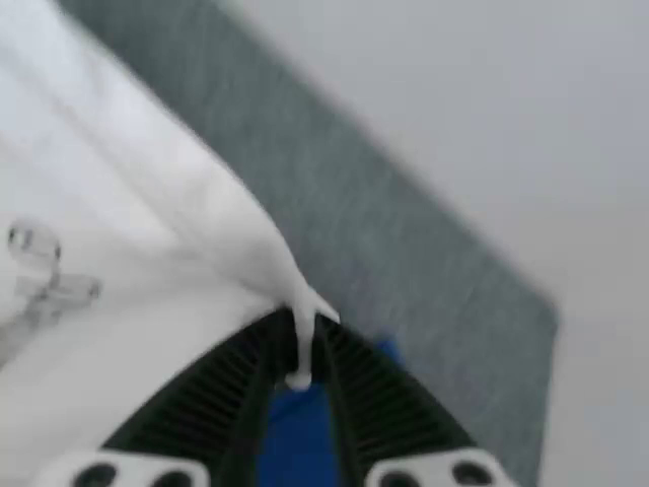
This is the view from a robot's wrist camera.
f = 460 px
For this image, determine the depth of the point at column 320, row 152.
approx. 17.7 inches
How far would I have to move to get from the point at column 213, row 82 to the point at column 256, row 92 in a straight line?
approx. 1.6 inches
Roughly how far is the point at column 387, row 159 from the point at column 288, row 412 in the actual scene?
approx. 11.4 inches
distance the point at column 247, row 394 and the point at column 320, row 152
approx. 14.8 inches
